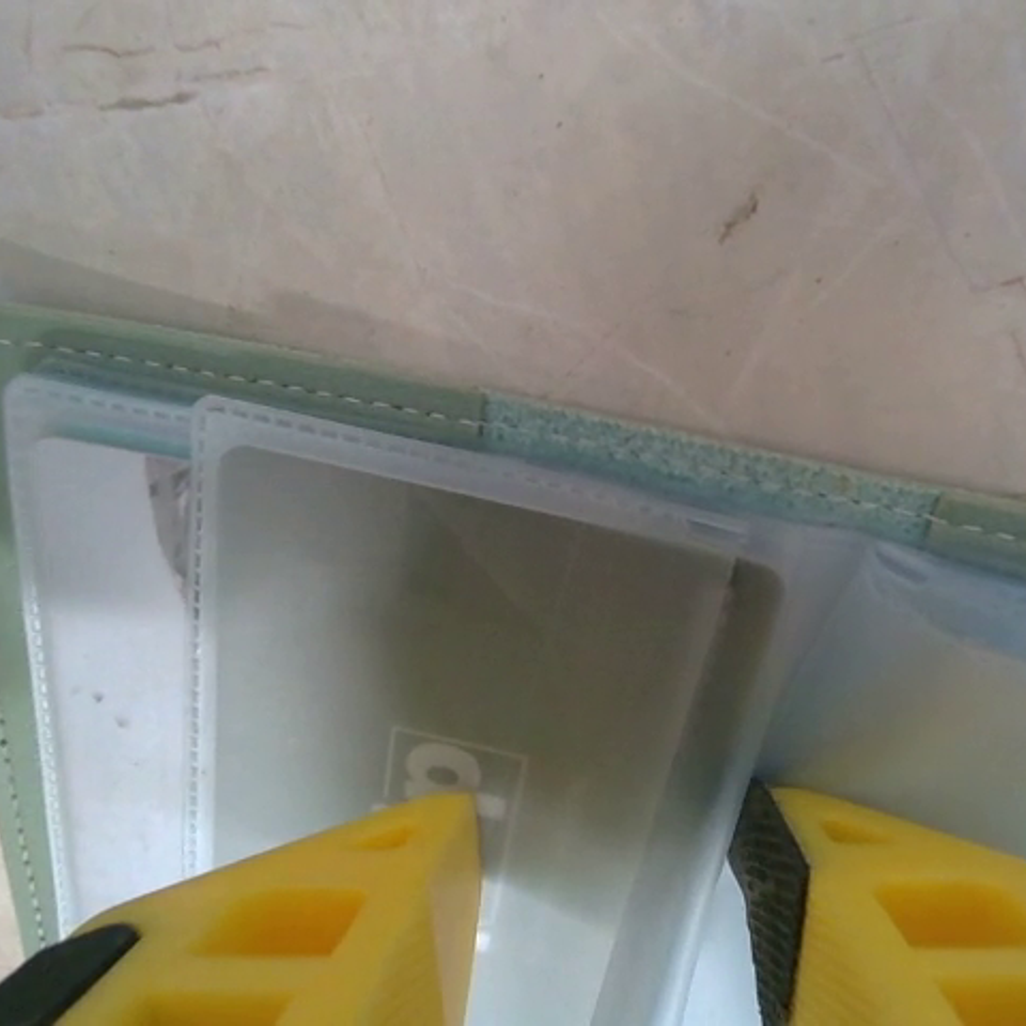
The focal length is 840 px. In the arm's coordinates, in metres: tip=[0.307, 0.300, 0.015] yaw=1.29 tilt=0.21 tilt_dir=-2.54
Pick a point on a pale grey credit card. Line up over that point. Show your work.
Pale grey credit card: at (467, 644)
Spot straight below the gripper: (621, 813)
Error right in the image ≈ -0.016 m
Error up in the image ≈ 0.020 m
Image right, in the arm's axes = (cos(yaw), sin(yaw)) = (cos(1.29), sin(1.29)) = (0.277, 0.961)
Image up, in the arm's axes = (-sin(yaw), cos(yaw)) = (-0.961, 0.277)
Move = error right · image right + error up · image up = -0.016 · (0.277, 0.961) + 0.020 · (-0.961, 0.277) = (-0.024, -0.010) m
New position = tip + move = (0.307, 0.300) + (-0.024, -0.010) = (0.283, 0.290) m
Distance to move = √((-0.024)² + (-0.010)²) = 0.026 m
Lined up before the move (within 0.02 m)? 0.026 ≥ 0.02, so no
